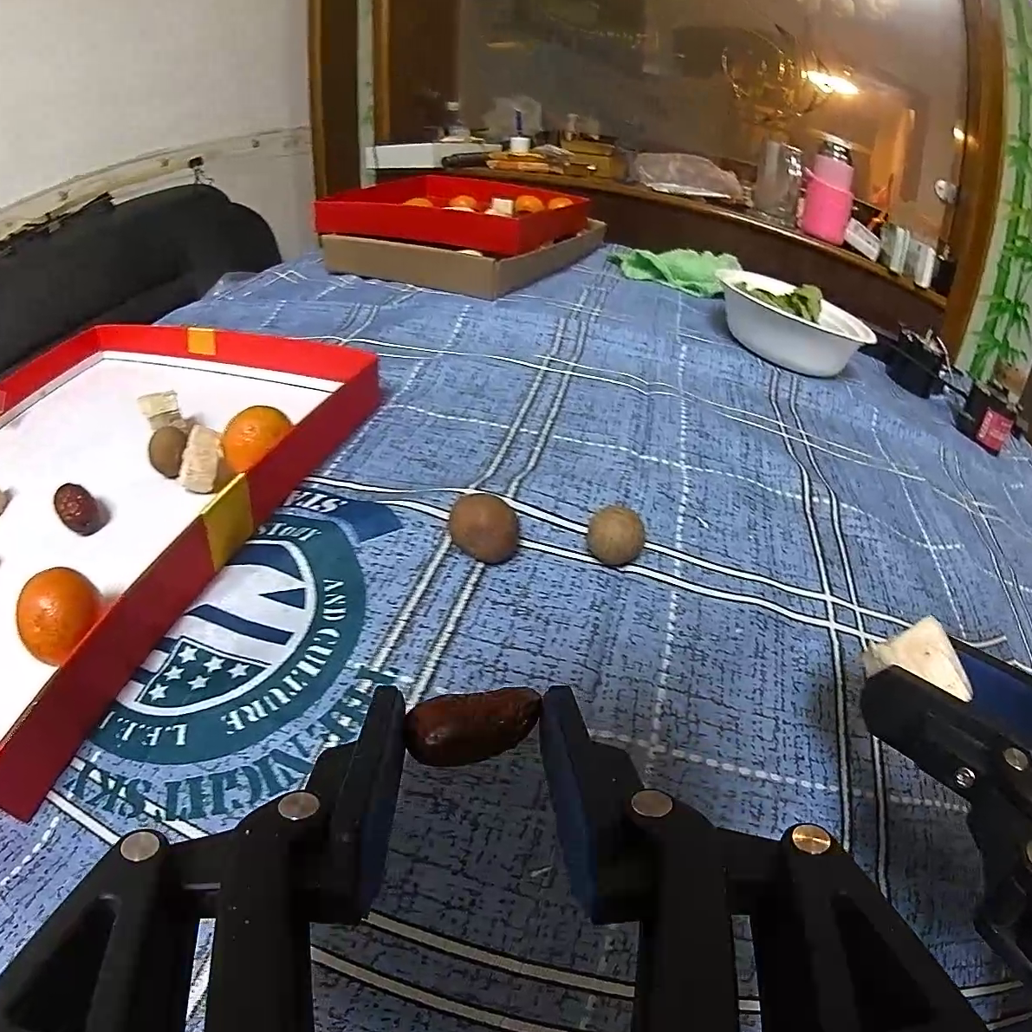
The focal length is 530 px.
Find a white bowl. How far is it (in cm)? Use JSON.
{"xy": [783, 338], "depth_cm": 32.5}
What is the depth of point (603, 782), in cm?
8.5
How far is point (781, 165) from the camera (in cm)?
54.7
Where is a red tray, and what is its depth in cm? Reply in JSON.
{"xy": [379, 213], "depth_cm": 42.9}
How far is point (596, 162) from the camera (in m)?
0.788
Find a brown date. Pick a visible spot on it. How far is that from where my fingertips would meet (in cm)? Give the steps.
Where the fingertips would meet: at (461, 707), depth: about 13.1 cm
Brown date: at (460, 730), depth: about 11.1 cm
Forward = object depth - fingertip depth = 11.1 - 13.1 = -2.0 cm
Right of the fingertips: about 0.0 cm
Down from the fingertips: about 0.0 cm
Straight-line distance = sqrt(forward^2 + right^2 + down^2) = sqrt((-2.0)^2 + 0.0^2 + 0.0^2) = 2.0 cm
